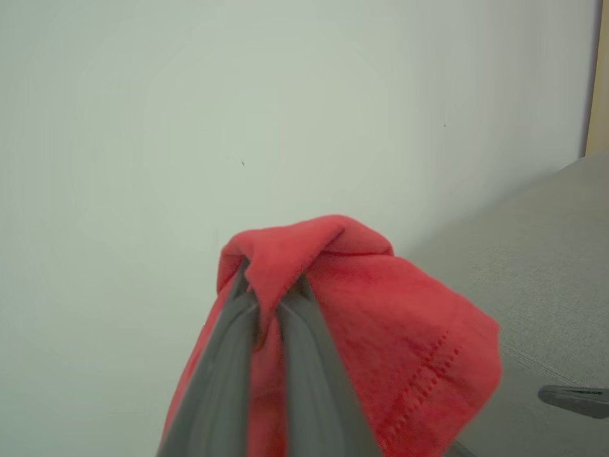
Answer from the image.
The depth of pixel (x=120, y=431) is 0.523 m.
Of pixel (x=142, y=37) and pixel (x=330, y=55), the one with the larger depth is pixel (x=330, y=55).
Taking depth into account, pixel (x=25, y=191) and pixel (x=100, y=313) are 0.219 m apart.
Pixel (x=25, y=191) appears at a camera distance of 0.374 m.
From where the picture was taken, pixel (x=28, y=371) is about 0.417 m away.
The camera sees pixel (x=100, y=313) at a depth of 0.463 m.
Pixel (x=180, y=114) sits 0.467 m from the camera.
